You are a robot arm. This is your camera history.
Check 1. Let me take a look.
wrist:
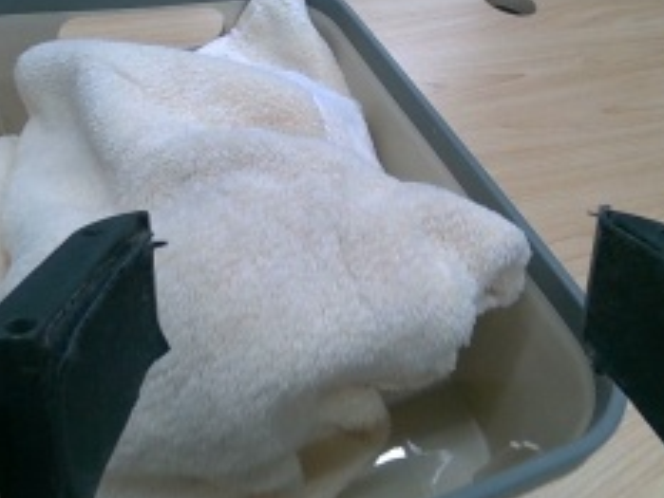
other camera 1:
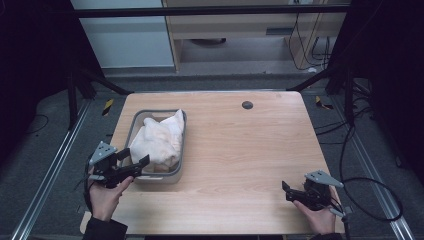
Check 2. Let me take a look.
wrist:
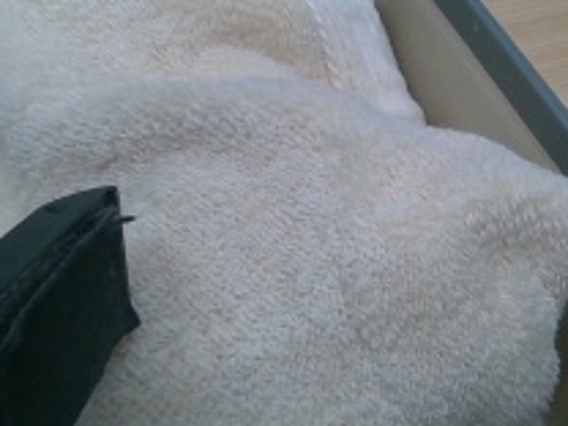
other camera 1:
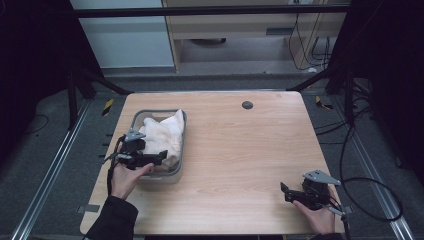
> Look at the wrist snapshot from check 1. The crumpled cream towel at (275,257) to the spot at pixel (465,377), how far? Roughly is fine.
0.13 meters.
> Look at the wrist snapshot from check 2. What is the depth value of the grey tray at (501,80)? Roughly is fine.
0.17 meters.
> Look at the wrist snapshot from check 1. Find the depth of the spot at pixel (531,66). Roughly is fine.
0.47 meters.
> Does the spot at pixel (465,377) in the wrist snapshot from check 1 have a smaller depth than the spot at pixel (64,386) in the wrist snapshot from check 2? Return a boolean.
False
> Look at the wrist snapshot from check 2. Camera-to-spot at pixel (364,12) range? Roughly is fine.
0.19 meters.
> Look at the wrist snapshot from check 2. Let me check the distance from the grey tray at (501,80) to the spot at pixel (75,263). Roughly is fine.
0.14 meters.
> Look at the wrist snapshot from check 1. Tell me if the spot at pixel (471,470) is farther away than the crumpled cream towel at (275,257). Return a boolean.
True
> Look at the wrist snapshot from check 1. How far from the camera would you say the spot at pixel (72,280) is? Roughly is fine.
0.07 meters.
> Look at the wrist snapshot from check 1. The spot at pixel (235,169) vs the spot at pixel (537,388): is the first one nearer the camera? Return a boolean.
True
